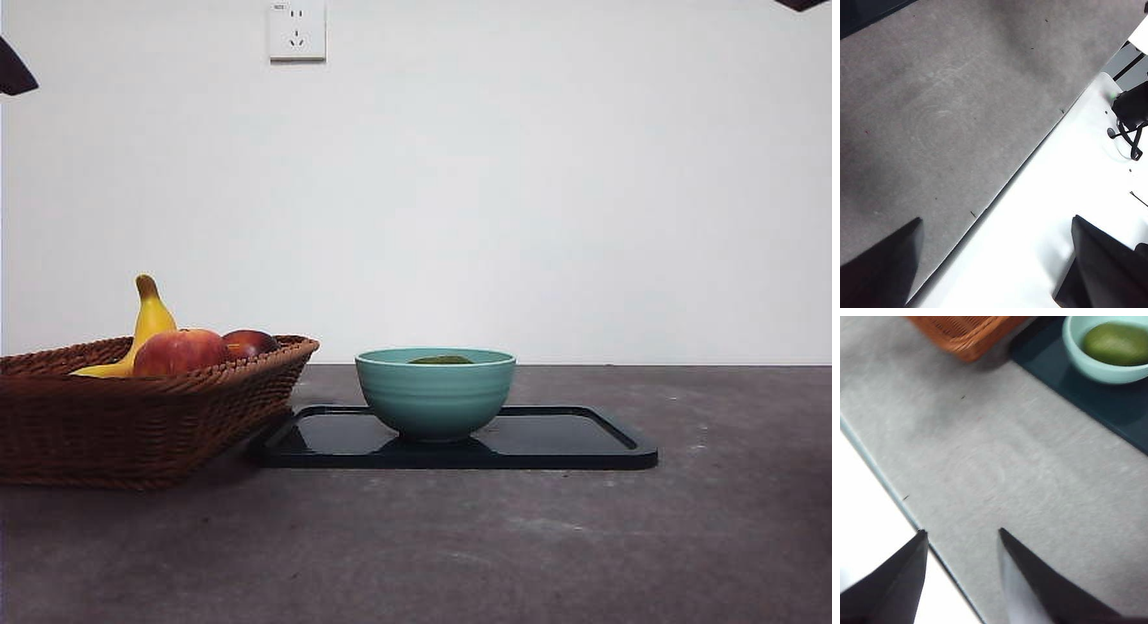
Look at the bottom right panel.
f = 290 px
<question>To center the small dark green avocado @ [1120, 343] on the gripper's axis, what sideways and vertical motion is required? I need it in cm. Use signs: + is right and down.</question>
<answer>16.7, -8.5</answer>
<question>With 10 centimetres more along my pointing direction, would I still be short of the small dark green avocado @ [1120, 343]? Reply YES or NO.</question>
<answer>YES</answer>
